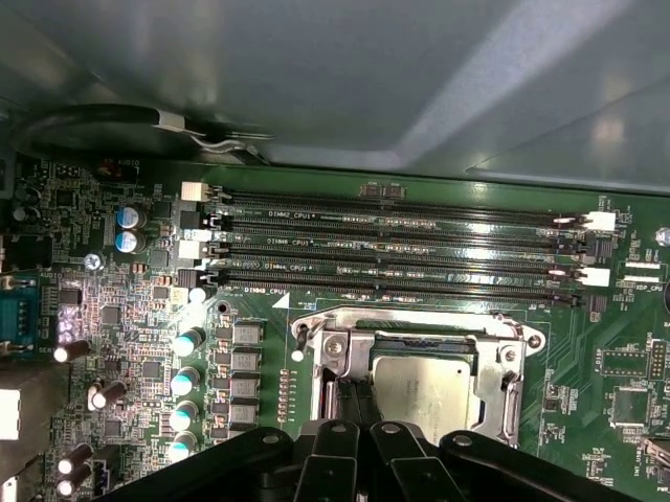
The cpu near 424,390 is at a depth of 16.3 centimeters.
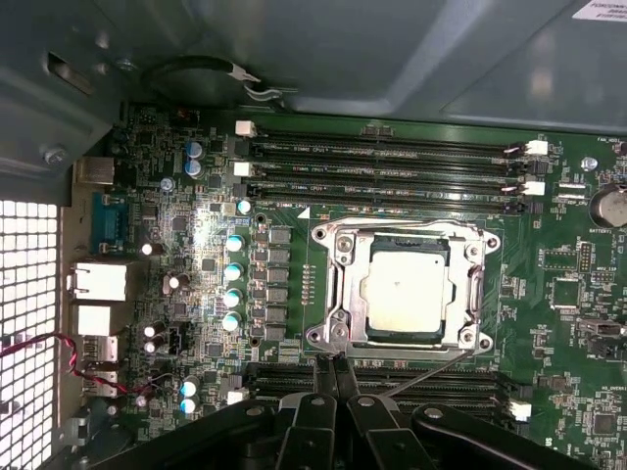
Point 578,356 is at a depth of 22.0 centimeters.
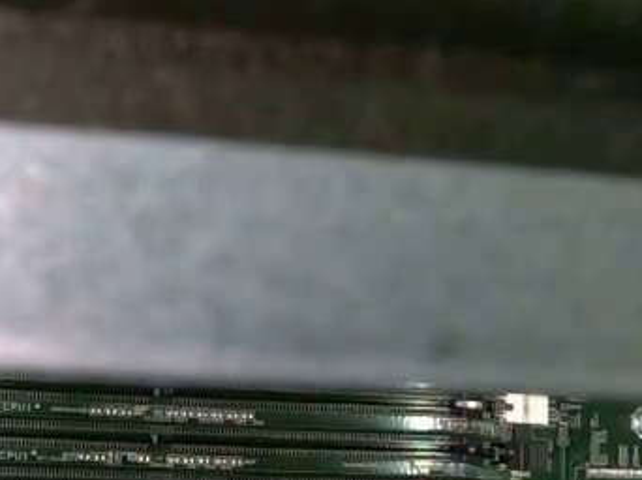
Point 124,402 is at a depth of 16.2 centimeters.
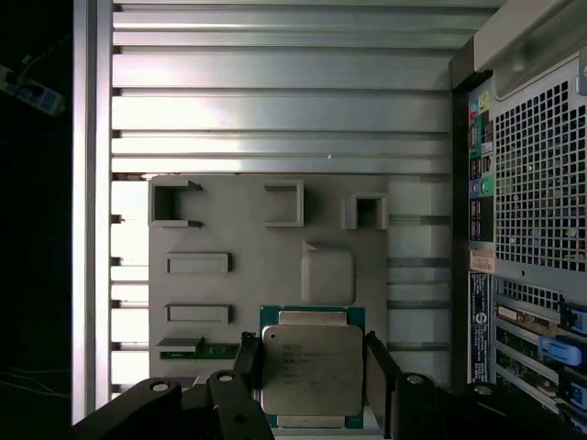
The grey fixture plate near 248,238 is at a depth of 33.0 centimeters.
